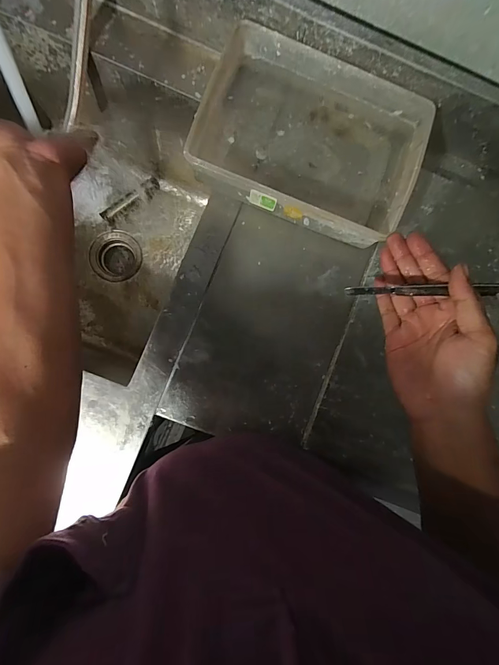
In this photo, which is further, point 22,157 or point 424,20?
point 424,20

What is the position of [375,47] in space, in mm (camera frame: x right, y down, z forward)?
(148, -335, 390)

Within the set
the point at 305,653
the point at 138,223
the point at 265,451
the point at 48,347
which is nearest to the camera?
the point at 305,653

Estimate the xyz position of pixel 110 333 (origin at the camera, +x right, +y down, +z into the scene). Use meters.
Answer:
(-0.303, 0.002, 0.725)

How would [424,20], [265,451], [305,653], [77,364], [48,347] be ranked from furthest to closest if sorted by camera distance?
1. [424,20]
2. [265,451]
3. [77,364]
4. [48,347]
5. [305,653]

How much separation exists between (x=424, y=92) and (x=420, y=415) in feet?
1.311

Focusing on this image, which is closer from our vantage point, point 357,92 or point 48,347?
point 48,347

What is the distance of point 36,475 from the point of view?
0.226 m

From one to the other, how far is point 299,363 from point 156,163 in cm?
53.3

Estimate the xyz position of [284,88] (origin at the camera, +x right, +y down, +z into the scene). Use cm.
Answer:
(4.8, -33.3, 45.2)

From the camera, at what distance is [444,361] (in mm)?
263

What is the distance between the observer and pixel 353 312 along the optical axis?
1.446ft

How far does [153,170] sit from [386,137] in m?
0.465

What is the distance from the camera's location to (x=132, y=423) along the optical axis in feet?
1.400

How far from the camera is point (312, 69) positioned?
1.431 ft

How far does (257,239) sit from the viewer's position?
0.458 meters

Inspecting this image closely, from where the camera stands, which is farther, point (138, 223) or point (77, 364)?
point (138, 223)

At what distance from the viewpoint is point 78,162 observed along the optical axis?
1.096ft

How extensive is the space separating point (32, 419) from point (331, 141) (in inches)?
18.83

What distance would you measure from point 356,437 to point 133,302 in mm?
537

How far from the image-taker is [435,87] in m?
0.405

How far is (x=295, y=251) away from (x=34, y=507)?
1.283 ft

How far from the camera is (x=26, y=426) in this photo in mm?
228
